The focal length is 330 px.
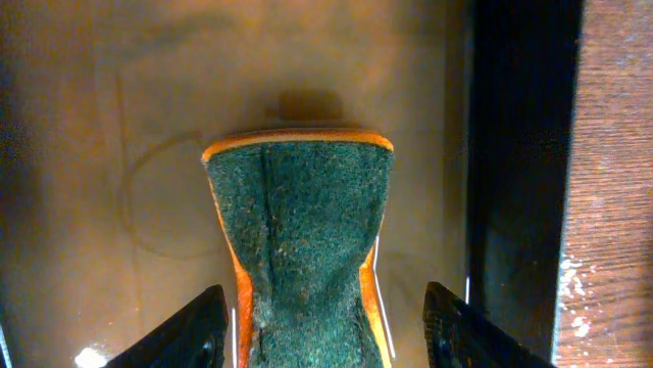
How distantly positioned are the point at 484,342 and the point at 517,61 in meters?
0.078

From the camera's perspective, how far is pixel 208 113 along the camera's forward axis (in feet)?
0.372

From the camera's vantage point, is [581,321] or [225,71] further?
[581,321]

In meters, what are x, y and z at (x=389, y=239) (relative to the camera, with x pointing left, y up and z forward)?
(-0.024, -0.021, 0.127)

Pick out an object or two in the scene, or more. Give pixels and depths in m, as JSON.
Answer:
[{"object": "brownish floor", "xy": [102, 153], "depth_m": 0.113}, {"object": "raised black wall", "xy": [515, 153], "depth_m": 0.100}]

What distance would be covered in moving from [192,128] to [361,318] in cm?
8.4

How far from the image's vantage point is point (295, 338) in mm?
100

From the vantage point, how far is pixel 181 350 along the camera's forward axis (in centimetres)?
6.7

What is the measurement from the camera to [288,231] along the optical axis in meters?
0.091

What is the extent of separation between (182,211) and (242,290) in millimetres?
38

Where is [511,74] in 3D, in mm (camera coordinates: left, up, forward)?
(-55, 33, 98)

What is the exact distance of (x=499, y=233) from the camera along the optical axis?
11.0cm

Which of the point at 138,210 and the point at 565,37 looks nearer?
the point at 565,37

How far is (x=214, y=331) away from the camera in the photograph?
86 millimetres

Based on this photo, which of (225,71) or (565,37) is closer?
(565,37)

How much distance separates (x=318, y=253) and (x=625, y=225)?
13.7 centimetres

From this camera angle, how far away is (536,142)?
0.091 meters

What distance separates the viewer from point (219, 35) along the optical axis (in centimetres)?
10.9
